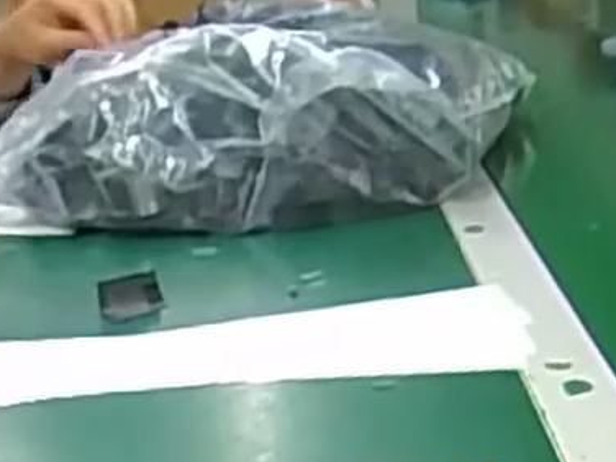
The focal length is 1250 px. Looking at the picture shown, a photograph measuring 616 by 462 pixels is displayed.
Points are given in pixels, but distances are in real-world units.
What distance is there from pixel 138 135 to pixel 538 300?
0.882 feet

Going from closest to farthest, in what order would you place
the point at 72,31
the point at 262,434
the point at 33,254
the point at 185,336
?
the point at 262,434 < the point at 185,336 < the point at 33,254 < the point at 72,31

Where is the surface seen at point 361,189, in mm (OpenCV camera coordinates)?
(34, -27, 807)

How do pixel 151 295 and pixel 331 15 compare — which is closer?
pixel 151 295

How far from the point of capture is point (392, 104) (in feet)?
2.588

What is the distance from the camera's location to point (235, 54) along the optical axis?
33.70 inches

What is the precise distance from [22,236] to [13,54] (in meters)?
0.256

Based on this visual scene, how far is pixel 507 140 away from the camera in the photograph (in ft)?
3.247

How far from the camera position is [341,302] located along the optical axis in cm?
66.4

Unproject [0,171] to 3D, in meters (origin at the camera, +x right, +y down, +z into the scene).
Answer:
(-0.184, -0.036, 0.775)

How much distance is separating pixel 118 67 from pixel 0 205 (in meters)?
0.113

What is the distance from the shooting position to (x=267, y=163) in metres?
0.777

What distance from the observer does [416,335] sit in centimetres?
64.3

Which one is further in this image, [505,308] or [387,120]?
[387,120]

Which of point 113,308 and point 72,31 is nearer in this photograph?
point 113,308

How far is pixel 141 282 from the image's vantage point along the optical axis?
667 millimetres

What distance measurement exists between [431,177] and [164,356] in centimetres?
24.2

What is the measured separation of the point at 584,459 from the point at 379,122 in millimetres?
357

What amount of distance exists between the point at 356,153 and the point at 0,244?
22.6 cm

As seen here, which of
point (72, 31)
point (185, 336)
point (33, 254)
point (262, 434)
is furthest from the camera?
point (72, 31)

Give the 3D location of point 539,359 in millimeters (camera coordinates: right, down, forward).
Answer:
(109, 60, 579)

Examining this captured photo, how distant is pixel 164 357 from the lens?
2.084ft

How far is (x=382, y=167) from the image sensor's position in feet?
2.631
